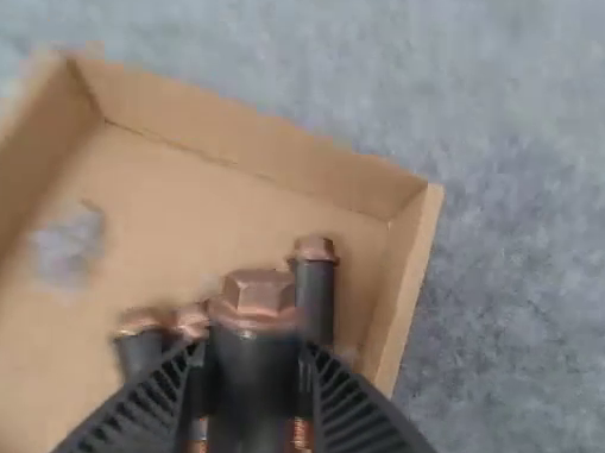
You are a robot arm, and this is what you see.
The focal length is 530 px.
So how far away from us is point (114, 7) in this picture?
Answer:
around 24.9 centimetres
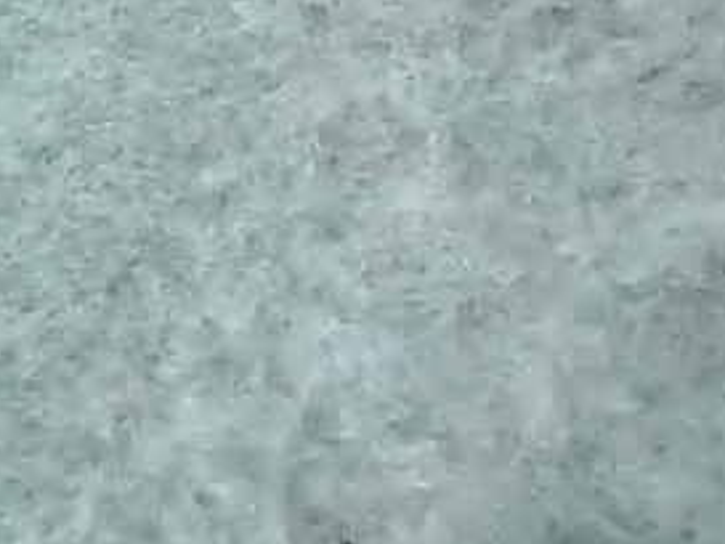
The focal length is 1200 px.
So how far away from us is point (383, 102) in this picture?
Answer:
around 20.3 centimetres
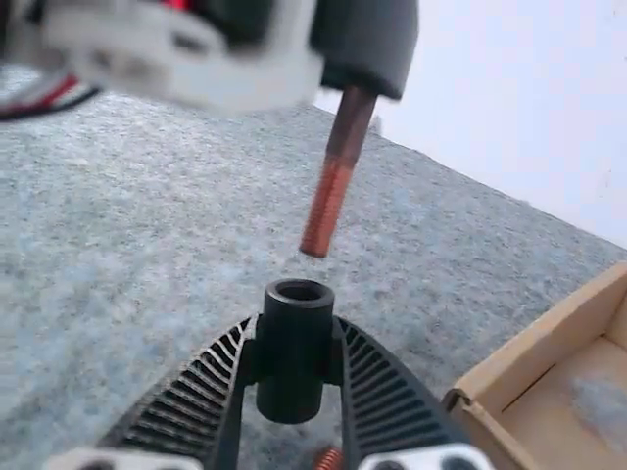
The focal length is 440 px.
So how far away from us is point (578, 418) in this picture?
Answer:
around 17.3 centimetres
